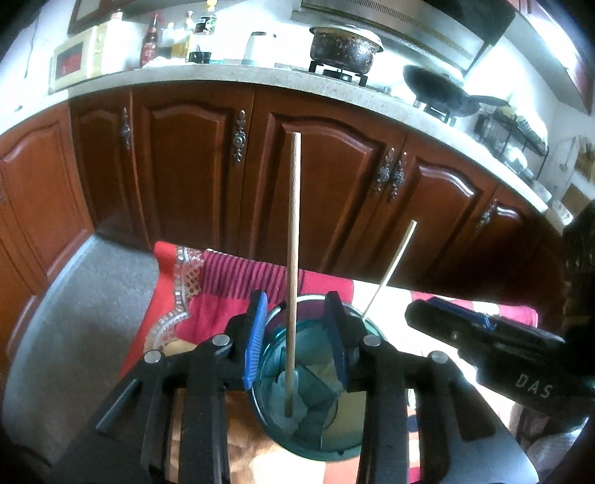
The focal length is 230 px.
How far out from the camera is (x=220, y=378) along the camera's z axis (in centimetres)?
6.5

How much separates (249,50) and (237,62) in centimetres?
36.9

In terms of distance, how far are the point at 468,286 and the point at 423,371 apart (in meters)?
1.088

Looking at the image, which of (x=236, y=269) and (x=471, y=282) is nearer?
(x=236, y=269)

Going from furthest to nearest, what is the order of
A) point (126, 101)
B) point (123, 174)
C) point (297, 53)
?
point (297, 53)
point (123, 174)
point (126, 101)

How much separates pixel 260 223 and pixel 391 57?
0.980 meters

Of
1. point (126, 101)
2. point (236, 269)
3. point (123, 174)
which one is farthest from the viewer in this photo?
point (123, 174)

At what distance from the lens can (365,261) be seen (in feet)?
2.617

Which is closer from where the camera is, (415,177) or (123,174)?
(415,177)

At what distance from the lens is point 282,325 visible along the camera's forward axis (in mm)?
151

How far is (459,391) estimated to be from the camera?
0.048 metres

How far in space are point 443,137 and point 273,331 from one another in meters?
0.616

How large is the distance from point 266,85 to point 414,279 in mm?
850

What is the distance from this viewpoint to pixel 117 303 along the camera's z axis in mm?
714

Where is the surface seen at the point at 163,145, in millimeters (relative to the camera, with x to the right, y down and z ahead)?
(-398, -299, 569)

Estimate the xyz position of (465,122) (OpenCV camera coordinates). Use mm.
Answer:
(926, -657, 850)

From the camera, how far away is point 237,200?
2.230 ft

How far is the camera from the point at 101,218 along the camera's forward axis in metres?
0.786

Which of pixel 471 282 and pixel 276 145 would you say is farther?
pixel 471 282

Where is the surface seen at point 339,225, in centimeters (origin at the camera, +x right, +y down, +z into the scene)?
(14.2, -5.8, 70.7)

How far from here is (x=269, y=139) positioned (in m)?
0.552

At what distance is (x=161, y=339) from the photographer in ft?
0.778

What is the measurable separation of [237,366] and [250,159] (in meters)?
0.595
